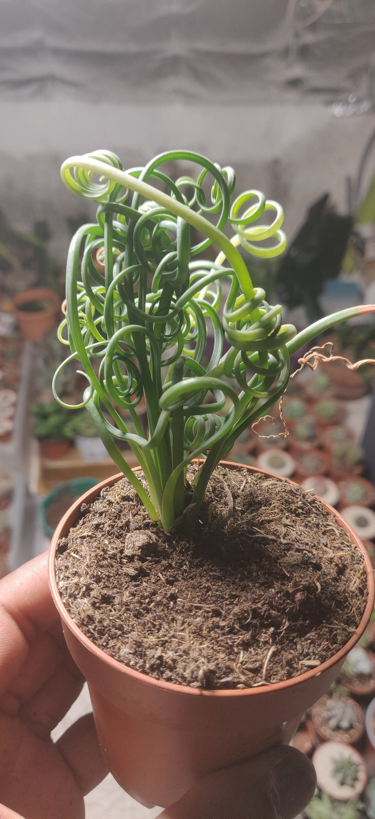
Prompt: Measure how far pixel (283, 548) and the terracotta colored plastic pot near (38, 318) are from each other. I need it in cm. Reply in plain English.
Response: Straight-line distance, pixel (283, 548) to the terracotta colored plastic pot near (38, 318): 79 cm.

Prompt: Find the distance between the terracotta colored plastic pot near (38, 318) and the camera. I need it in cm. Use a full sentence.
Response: The distance from the camera to the terracotta colored plastic pot near (38, 318) comes out to 108 cm.

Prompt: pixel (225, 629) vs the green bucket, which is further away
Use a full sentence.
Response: Of pixel (225, 629) and the green bucket, the more remote from the camera is the green bucket.

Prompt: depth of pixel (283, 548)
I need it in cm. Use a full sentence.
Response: The camera depth at pixel (283, 548) is 44 cm.

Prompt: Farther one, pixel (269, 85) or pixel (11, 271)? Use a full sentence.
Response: As for pixel (269, 85) and pixel (11, 271), the farther away is pixel (11, 271).

